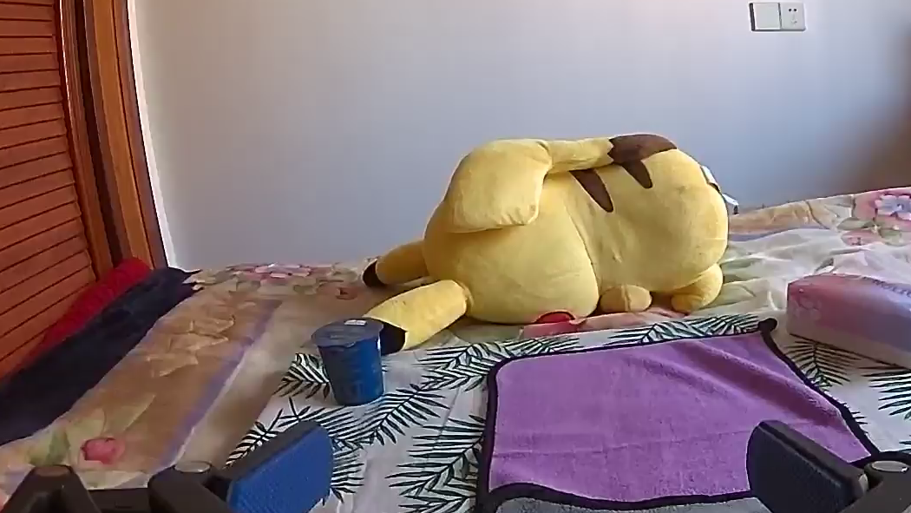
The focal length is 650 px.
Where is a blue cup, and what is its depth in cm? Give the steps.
Position in the image: (347, 347)
Opposite edges: (348, 319), (348, 404)
Size in the image = 404 - 319 = 85 px
Actual size: about 7.8 cm
Distance = focal length * actual size / size in the image = 650 * 7.8 / 85 = 59.6 cm
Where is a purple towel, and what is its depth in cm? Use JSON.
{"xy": [612, 461], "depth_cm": 44.0}
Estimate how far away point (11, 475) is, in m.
0.381
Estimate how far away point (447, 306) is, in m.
0.718
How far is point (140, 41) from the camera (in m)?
1.574
